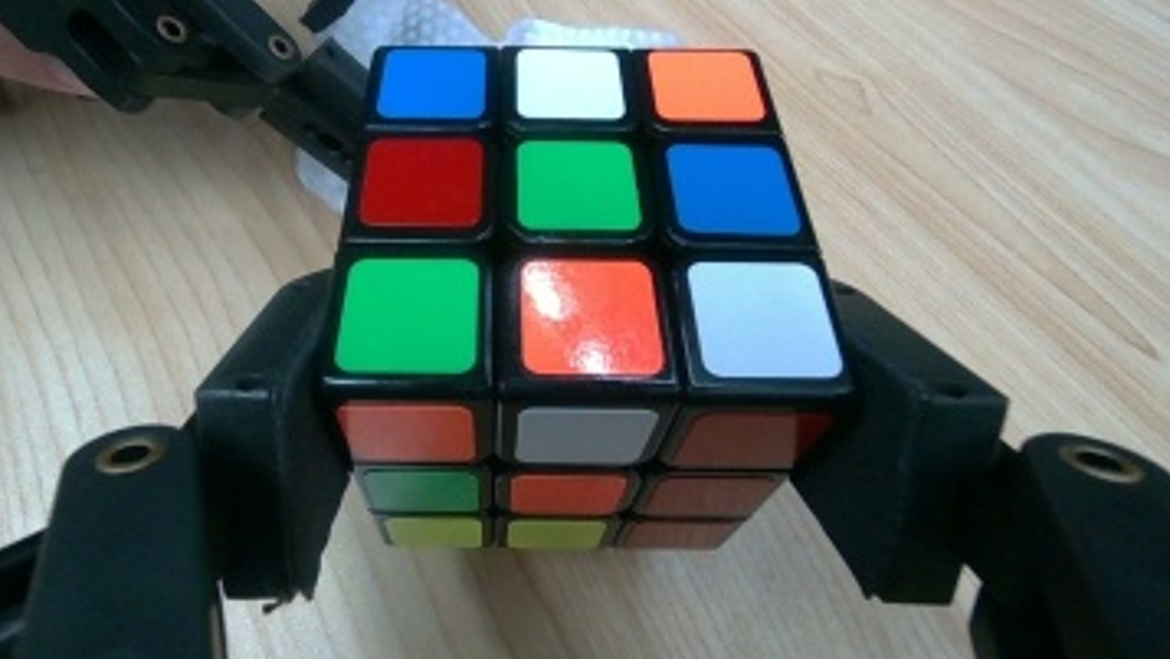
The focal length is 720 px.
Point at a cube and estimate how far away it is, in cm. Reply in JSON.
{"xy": [581, 273], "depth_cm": 7.0}
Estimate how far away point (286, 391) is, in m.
0.061
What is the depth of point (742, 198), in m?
0.076
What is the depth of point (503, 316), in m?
0.068
